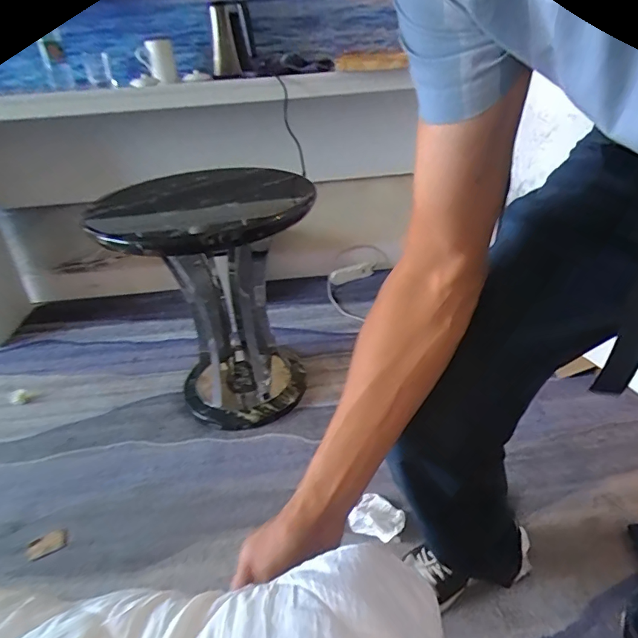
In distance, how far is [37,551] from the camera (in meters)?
0.875

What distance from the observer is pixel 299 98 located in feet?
3.602

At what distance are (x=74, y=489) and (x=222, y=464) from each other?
12.92 inches

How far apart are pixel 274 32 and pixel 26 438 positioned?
1.279 meters

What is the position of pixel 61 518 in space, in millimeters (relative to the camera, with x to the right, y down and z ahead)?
(-545, 423, 938)

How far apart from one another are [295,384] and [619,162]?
98.8 cm

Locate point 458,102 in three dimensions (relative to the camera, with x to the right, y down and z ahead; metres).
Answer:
(0.090, -0.139, 0.285)

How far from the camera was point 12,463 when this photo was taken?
107.7 centimetres

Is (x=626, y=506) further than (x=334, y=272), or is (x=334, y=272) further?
(x=334, y=272)

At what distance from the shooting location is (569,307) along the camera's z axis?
1.442 feet

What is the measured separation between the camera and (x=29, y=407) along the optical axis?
124.3cm

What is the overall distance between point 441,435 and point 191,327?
1221mm

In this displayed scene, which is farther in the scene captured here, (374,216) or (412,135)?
(374,216)

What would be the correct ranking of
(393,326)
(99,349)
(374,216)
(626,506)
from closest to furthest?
(393,326), (626,506), (99,349), (374,216)

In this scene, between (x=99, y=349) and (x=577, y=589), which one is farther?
(x=99, y=349)

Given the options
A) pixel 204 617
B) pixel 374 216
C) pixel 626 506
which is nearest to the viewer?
pixel 204 617

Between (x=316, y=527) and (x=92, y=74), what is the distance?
3.759 feet

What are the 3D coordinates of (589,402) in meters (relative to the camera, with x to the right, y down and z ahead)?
(0.683, 0.210, 1.120)

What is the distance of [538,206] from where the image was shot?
0.457 m

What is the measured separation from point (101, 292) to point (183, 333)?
0.518 metres

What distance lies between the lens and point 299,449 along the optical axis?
1.085 metres

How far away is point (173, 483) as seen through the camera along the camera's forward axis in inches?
40.51

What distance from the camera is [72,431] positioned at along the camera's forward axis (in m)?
1.145
